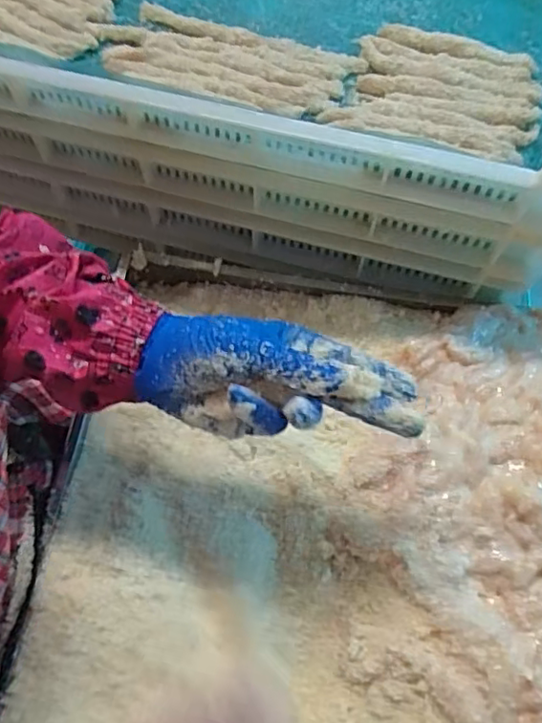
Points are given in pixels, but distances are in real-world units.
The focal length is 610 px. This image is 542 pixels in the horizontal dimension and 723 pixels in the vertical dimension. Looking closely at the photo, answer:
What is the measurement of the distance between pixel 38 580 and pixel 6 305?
7.37 inches

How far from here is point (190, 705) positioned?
403 millimetres

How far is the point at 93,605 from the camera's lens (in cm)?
41.6

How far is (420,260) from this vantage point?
1.675 ft

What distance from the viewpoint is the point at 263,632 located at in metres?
0.427

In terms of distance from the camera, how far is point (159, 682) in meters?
0.406

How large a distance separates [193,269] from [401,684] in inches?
13.90

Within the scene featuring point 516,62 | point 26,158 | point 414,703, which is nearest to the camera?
point 414,703

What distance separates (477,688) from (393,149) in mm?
340

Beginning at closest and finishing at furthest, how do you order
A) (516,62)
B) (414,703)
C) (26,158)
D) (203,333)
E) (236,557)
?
(203,333), (414,703), (236,557), (516,62), (26,158)

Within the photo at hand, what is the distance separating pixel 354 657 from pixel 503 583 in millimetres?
106

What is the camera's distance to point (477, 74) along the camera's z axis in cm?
48.7

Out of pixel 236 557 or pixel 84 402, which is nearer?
pixel 84 402

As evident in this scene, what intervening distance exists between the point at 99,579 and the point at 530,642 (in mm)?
274

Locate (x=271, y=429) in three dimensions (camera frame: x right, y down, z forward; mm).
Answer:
(0, 37, 345)

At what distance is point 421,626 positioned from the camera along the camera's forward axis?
0.404 metres

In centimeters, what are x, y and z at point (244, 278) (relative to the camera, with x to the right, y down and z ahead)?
(-2.4, -7.5, 54.5)

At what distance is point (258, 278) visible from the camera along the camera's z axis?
544 mm

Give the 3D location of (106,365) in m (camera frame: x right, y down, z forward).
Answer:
(-0.095, 0.002, 0.353)

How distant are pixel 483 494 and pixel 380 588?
0.093m

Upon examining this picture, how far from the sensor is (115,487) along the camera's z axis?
457mm

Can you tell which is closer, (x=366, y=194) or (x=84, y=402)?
(x=84, y=402)

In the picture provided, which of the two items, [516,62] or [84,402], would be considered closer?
[84,402]
